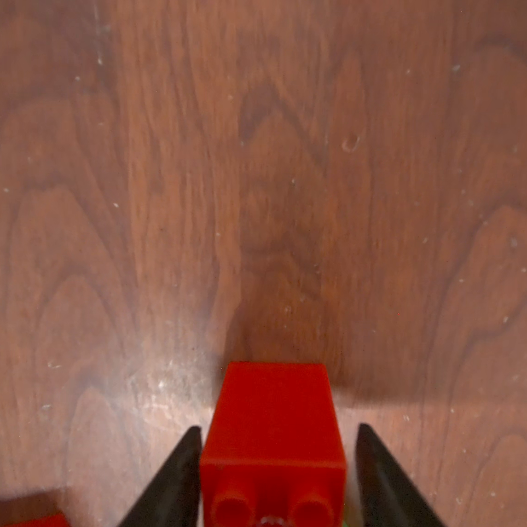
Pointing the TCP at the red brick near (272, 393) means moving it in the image up.
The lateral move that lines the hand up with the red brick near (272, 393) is 0.3 cm to the left.
